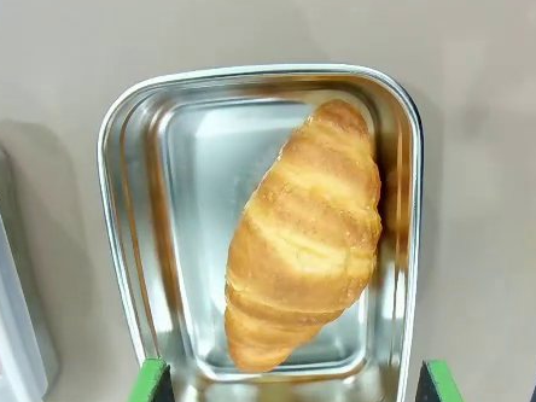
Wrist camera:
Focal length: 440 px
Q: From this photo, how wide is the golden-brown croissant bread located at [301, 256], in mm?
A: Around 64 mm, I'd say.
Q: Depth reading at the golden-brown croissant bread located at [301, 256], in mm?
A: Looks like 184 mm.
